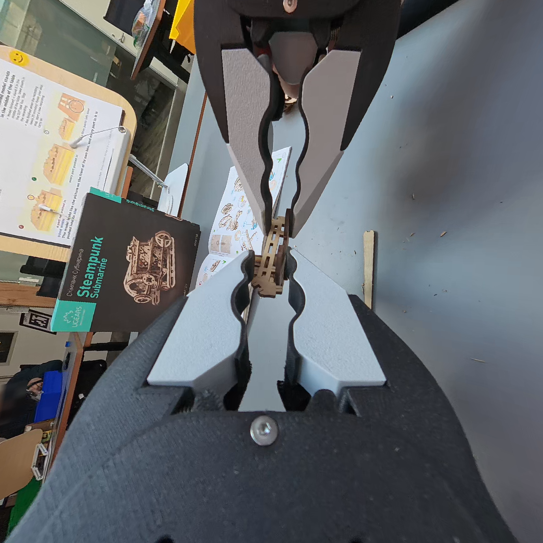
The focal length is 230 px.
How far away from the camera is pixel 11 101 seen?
381 millimetres

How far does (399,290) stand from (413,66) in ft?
0.628

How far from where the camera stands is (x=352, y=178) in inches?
8.44

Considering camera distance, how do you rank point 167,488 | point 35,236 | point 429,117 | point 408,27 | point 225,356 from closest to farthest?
point 167,488 < point 225,356 < point 429,117 < point 408,27 < point 35,236

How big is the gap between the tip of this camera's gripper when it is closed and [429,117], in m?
0.163

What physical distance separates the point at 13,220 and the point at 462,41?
0.624 m

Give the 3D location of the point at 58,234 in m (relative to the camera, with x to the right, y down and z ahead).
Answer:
(-0.380, -0.066, 0.408)

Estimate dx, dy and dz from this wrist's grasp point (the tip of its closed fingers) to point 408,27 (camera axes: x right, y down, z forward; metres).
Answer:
(0.120, -0.199, 0.046)

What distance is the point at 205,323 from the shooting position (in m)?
0.082

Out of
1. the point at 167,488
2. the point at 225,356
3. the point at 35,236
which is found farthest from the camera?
the point at 35,236

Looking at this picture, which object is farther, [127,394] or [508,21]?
[508,21]

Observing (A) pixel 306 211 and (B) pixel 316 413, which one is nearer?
(B) pixel 316 413

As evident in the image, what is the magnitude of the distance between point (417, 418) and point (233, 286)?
0.244 feet

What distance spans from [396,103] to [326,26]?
132mm

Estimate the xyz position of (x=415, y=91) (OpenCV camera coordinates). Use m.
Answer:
(0.118, -0.148, 0.187)

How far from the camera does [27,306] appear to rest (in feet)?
6.581

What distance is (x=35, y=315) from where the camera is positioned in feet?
7.381

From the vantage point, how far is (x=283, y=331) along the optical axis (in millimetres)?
239

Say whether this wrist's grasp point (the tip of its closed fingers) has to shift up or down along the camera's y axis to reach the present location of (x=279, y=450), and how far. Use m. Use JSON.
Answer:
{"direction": "down", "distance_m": 0.051}

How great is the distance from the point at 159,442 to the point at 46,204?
537 mm

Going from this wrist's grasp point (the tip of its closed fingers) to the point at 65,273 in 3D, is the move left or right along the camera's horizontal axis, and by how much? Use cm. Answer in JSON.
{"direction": "left", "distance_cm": 27.0}

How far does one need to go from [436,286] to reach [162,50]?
2.851 metres

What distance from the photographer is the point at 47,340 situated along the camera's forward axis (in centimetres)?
350.7

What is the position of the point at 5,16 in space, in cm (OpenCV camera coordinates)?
(-330.1, -316.4, 282.4)

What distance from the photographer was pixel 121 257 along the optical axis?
337 mm

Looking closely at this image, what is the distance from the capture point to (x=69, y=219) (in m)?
0.412

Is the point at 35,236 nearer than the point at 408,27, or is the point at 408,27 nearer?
the point at 408,27
